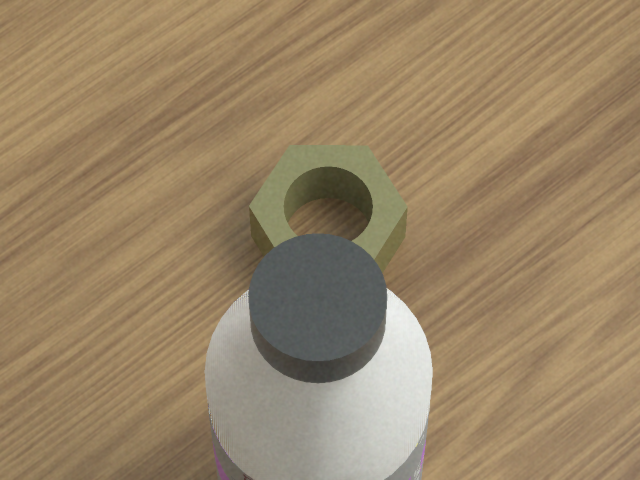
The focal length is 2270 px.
Compared with the surface at (361, 328), the surface at (506, 189) is farther from the lens by 17.4 cm.
The photo places the bottle near (318, 371) at a depth of 48.7 cm.
Of the pair the surface at (47, 285) and the surface at (254, 286), the one farther out is the surface at (47, 285).
Measured from the camera, the nut near (335, 180) is 64.7 cm away.
From the viewpoint of this photo, the surface at (471, 318) is 64.1 cm away.
